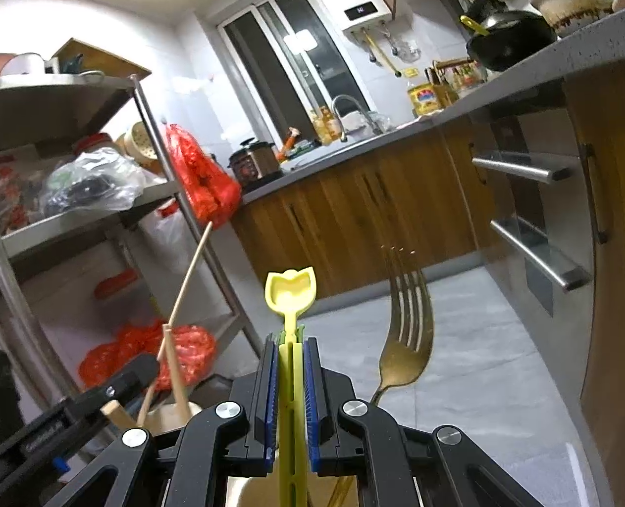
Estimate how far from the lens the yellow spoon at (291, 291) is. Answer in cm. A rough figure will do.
14 centimetres.

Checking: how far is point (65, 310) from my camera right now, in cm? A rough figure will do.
65 centimetres.

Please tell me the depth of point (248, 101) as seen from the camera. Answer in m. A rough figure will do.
1.97 metres.

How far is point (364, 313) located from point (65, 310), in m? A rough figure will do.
1.33 metres.

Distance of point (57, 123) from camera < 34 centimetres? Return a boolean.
False

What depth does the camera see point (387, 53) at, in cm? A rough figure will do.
161 centimetres.

